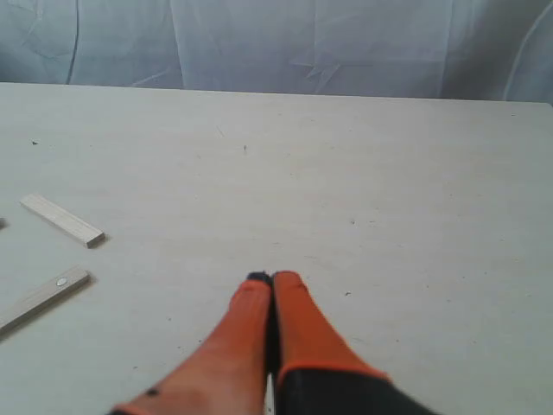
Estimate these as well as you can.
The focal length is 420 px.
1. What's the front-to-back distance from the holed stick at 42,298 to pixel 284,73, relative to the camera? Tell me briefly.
The depth gap between the holed stick at 42,298 and the farther pixel 284,73 is 17.5 inches.
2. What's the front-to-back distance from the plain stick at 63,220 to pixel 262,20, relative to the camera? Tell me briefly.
The depth gap between the plain stick at 63,220 and the farther pixel 262,20 is 12.7 inches.
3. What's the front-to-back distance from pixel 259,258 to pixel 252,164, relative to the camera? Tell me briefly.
The depth gap between pixel 259,258 and the farther pixel 252,164 is 5.0 inches.
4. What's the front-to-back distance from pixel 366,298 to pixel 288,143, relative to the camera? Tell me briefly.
The depth gap between pixel 366,298 and the farther pixel 288,143 is 8.1 inches.
